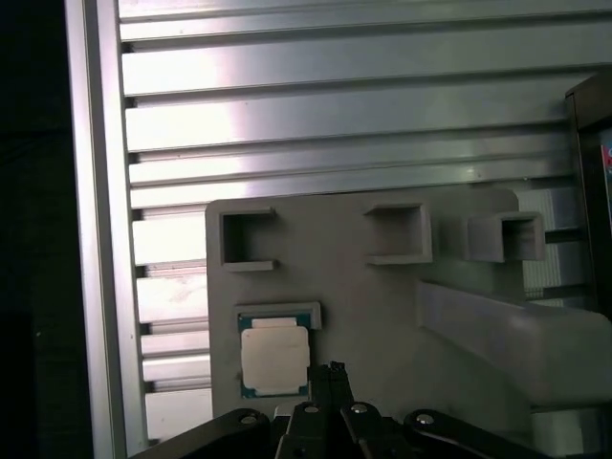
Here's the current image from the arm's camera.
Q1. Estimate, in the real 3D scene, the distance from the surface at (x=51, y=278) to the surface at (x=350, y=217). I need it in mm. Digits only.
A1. 1119

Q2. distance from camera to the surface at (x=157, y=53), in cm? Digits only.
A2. 26.9

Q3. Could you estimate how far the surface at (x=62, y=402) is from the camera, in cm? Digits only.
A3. 106.0

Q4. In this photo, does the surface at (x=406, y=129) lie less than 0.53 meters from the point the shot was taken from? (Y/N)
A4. Y

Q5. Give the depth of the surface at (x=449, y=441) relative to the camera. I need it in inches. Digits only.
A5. 3.8

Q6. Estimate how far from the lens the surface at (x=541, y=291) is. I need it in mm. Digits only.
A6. 269

